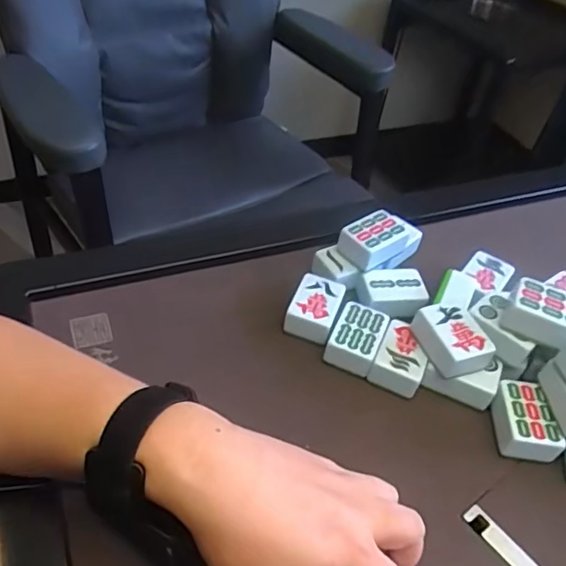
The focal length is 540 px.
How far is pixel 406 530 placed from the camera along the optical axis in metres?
0.292

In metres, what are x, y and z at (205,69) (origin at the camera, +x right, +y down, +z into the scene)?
(-0.153, -0.413, 1.075)

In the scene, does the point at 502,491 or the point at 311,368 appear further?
the point at 311,368

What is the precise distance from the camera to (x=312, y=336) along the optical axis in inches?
17.07

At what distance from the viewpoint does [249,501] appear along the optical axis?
24.7 centimetres

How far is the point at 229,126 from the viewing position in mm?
1201

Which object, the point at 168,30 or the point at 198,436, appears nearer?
the point at 198,436

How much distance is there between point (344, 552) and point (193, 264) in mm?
293

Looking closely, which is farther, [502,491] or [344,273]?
[344,273]

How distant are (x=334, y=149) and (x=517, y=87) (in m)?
0.588

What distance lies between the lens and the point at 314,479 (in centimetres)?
27.5

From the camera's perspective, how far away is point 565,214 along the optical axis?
34.08 inches

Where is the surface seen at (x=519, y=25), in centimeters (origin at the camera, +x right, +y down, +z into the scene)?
(69.6, -75.9, 169.7)

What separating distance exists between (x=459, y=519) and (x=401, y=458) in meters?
0.053

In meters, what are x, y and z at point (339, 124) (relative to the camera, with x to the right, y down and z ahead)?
(0.175, -0.498, 1.758)

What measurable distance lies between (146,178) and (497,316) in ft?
2.747

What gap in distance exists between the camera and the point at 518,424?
1.256ft

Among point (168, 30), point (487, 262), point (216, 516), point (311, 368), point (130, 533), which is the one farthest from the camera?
point (168, 30)

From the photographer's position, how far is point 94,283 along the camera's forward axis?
0.446 metres

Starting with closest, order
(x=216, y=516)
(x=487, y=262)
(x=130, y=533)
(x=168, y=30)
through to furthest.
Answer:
(x=216, y=516)
(x=130, y=533)
(x=487, y=262)
(x=168, y=30)

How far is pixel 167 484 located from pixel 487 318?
0.278 metres

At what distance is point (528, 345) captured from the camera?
0.403 meters

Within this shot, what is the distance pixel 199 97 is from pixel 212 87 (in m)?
0.060
